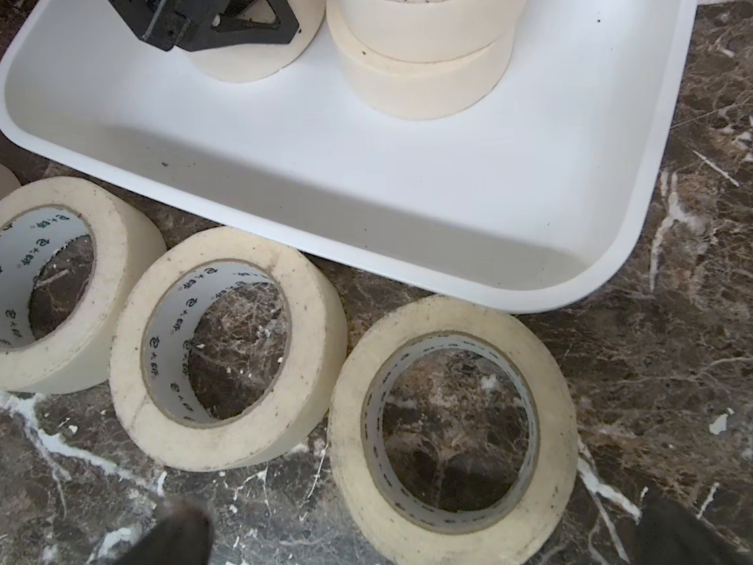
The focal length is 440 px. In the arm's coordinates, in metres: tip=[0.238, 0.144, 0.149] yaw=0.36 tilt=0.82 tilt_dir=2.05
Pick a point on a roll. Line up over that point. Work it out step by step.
Roll: pixel (449, 546)
Going straight down, the gripper lands at: (462, 480)
Gap right in the picture ≈ -0.004 m
Gap up in the picture ≈ -0.022 m
Picture right, in the arm's axes = (cos(yaw), sin(yaw)) = (cos(0.36), sin(0.36)) = (0.936, 0.352)
Picture up, in the arm's axes = (-sin(yaw), cos(yaw)) = (-0.352, 0.936)
Move = gap right * picture right + gap up * picture up = -0.004 * (0.936, 0.352) + (-0.022) * (-0.352, 0.936) = (0.004, -0.022) m
Target = tip + move = (0.238, 0.144) + (0.004, -0.022) = (0.242, 0.122) m
Distance to move = sqrt(0.004^2 + (-0.022)^2) = 0.022 m
Lined up before the move (within 0.02 m)? 0.022 >= 0.02, so no
